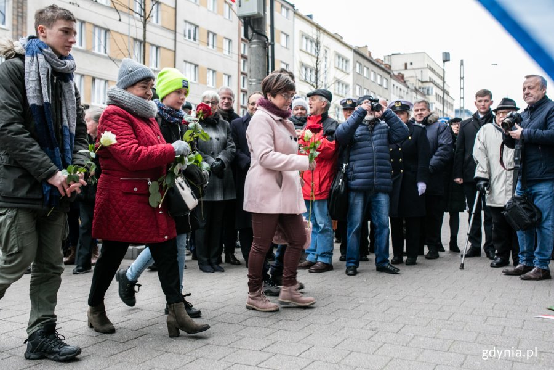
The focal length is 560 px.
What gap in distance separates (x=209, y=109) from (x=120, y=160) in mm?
1211

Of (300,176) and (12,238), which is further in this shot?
(300,176)

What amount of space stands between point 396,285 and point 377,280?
357mm

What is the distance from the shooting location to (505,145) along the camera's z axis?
7664 millimetres

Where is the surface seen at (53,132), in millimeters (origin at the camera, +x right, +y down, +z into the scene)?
(-1461, -344, 3664)

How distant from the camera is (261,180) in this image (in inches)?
198

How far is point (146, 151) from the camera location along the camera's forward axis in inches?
154

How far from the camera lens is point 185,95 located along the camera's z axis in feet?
15.8

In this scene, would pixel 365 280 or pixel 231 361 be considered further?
pixel 365 280

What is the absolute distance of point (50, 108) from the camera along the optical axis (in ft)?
12.0

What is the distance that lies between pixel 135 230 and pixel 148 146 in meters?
0.61

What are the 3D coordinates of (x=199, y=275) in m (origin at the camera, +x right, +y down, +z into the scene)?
(-0.96, 1.11, 6.90)

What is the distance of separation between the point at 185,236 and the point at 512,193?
4326 mm

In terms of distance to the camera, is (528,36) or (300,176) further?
(300,176)

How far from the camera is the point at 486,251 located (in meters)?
8.60

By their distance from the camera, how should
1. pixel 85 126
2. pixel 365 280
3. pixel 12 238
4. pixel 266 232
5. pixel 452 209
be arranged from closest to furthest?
1. pixel 12 238
2. pixel 85 126
3. pixel 266 232
4. pixel 365 280
5. pixel 452 209

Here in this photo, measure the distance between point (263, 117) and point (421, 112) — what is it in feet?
15.8

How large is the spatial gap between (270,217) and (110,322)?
1608 millimetres

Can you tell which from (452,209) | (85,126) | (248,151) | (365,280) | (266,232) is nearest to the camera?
(85,126)

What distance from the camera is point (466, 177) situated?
9016 mm

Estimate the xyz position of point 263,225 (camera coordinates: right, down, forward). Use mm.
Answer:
(-119, 362, 5035)

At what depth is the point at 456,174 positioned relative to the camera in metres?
9.09

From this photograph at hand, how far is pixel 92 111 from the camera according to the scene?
7.47 meters
